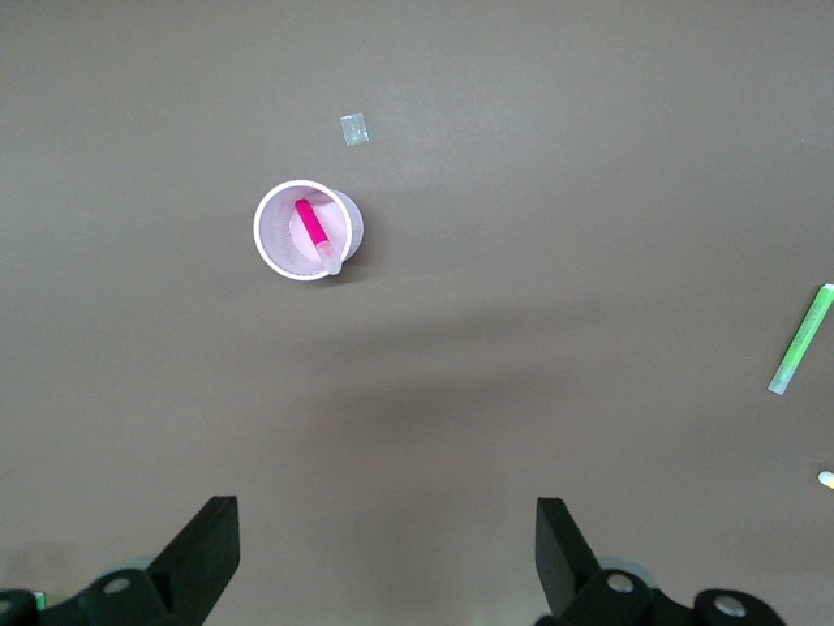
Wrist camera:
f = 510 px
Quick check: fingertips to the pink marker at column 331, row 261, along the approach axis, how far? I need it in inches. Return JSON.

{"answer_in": 11.6}

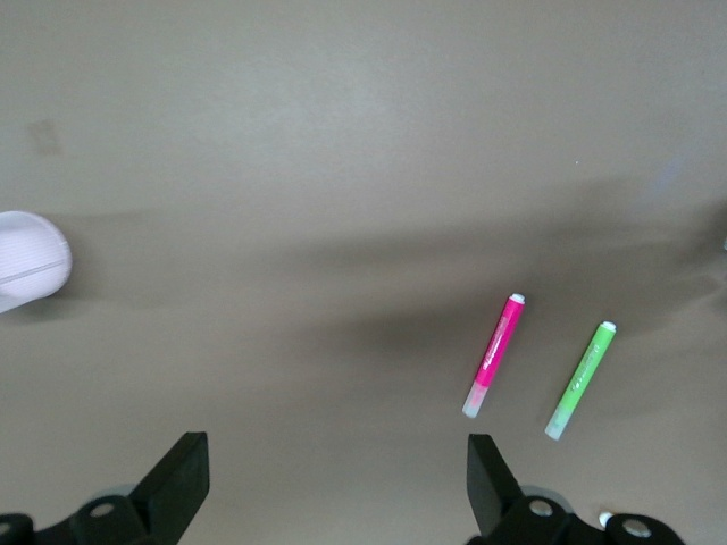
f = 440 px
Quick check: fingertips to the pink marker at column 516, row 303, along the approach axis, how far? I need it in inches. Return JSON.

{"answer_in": 10.0}

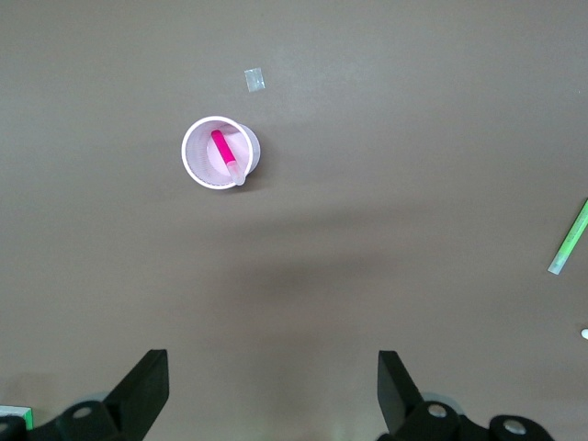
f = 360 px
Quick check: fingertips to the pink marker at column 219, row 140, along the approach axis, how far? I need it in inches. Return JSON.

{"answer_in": 13.7}

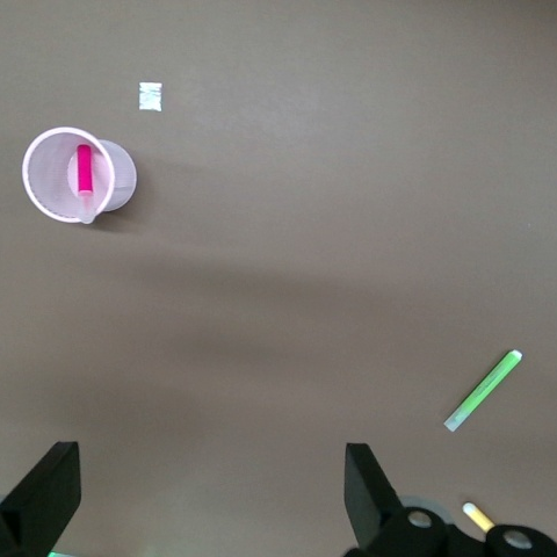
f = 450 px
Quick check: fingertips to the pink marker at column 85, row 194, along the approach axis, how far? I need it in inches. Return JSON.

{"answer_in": 11.4}

